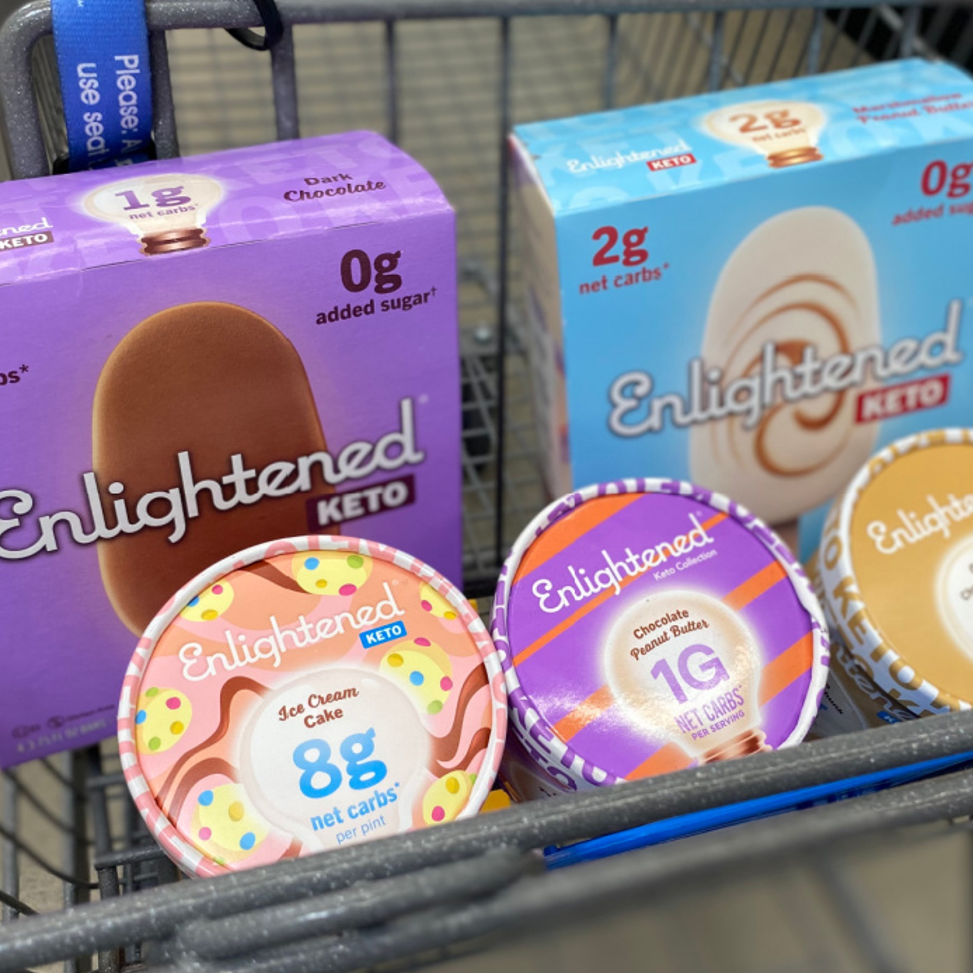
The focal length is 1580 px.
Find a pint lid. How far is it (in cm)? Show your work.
Pixel: (309, 704)
Opposite edges: (124, 757), (494, 651)
Apparent size = √((494 - 124)² + (757 - 651)²) = 385 px
Real size ≈ 9.9 cm
Distance = focal length × real size / apparent size = 1580 × 9.9 / 385 = 40.6 cm
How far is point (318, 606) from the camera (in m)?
0.42
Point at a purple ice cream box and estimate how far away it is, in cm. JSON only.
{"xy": [156, 394], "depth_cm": 42.6}
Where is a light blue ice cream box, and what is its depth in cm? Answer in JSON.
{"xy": [764, 282], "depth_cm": 48.7}
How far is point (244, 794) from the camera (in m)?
0.39
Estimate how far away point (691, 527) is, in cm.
45.4
